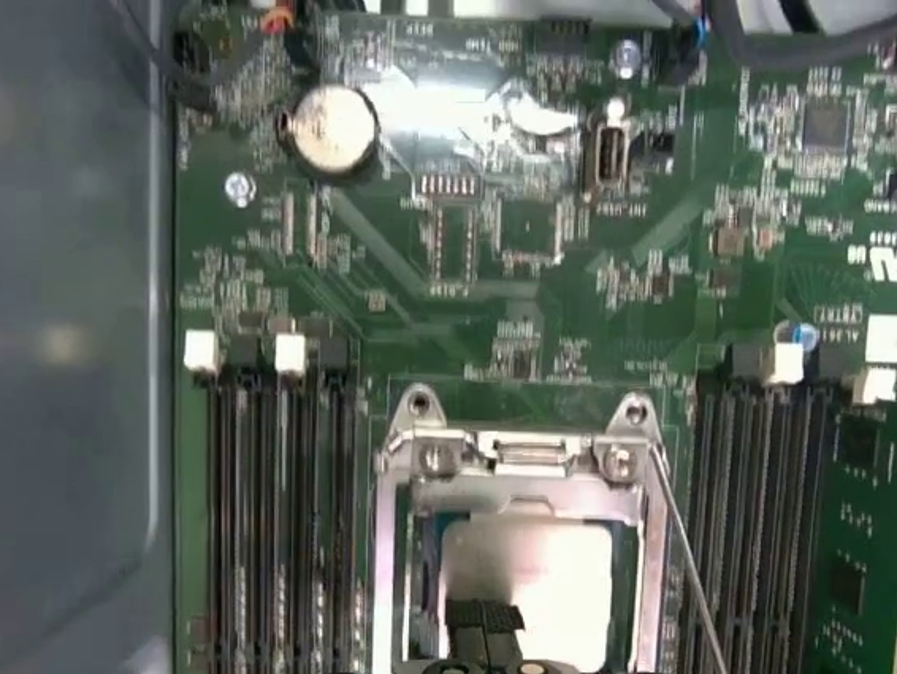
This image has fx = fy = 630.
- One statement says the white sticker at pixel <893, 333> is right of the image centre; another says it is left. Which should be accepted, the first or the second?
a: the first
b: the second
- a
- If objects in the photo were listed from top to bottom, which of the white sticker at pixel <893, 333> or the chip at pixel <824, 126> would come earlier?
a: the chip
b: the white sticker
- a
